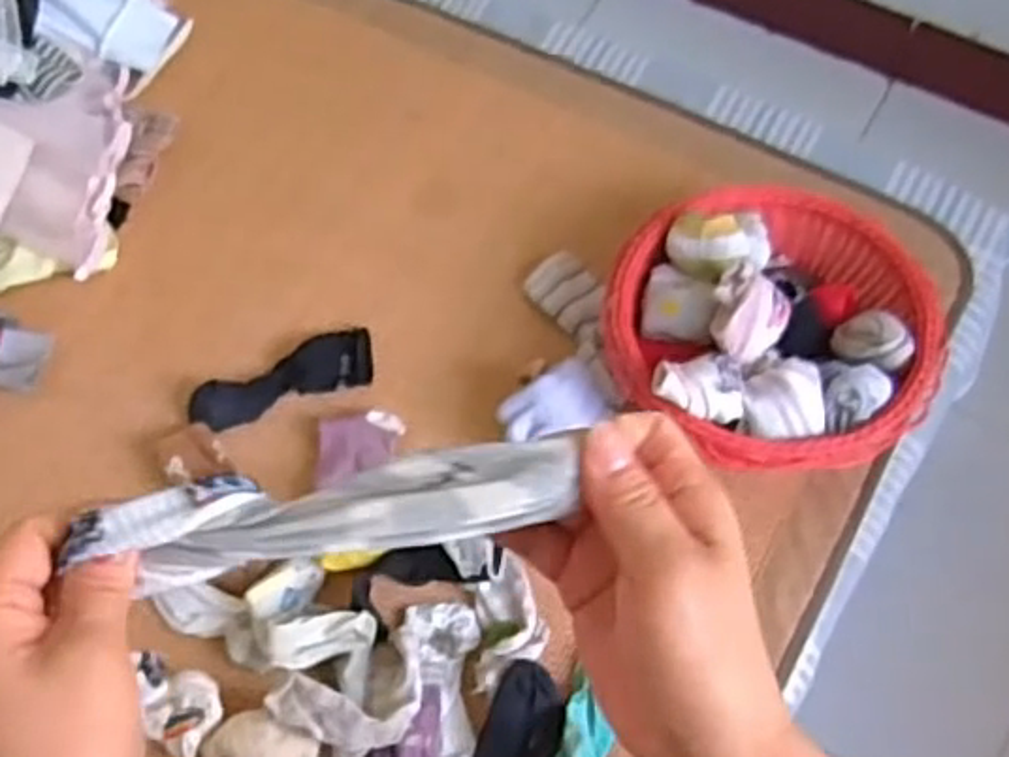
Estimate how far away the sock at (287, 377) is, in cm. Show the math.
Opposite edges: (187, 410), (371, 350)
Real span ≈ 18.8 cm
Span in the image = sqrt((371 - 187)^2 + (410 - 350)^2) = 194 px
Focal length ≈ 1070 px
Distance = focal length * real span / span in the image = 1070 * 18.8 / 194 = 103.7 cm
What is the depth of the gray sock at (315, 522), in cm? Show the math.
Opposite edges: (56, 559), (578, 466)
Real span ≈ 18.6 cm
Span in the image = sqrt((578 - 56)^2 + (559 - 466)^2) = 530 px
Distance = focal length * real span / span in the image = 1070 * 18.6 / 530 = 37.6 cm
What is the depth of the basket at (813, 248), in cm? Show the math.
Opposite edges: (600, 327), (947, 327)
Real span ≈ 31.2 cm
Span in the image = 947 - 600 = 347 px
Distance = focal length * real span / span in the image = 1070 * 31.2 / 347 = 96.2 cm
